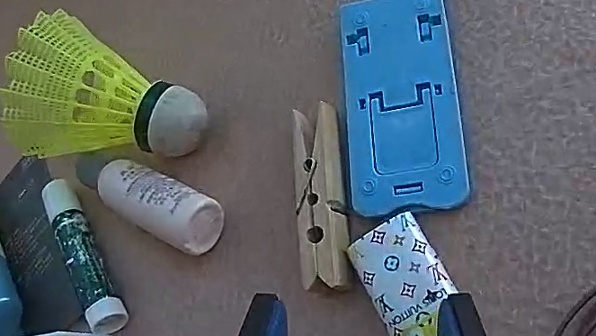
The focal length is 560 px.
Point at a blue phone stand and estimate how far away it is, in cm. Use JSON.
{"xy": [404, 101], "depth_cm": 17.4}
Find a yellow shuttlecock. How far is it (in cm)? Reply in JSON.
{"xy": [88, 92], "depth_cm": 18.5}
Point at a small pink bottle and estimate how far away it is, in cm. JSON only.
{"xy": [164, 209], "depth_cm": 17.7}
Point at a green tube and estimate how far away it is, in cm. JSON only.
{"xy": [79, 254], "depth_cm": 19.4}
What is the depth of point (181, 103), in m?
0.188
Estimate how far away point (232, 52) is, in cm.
21.3
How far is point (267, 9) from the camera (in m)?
0.214
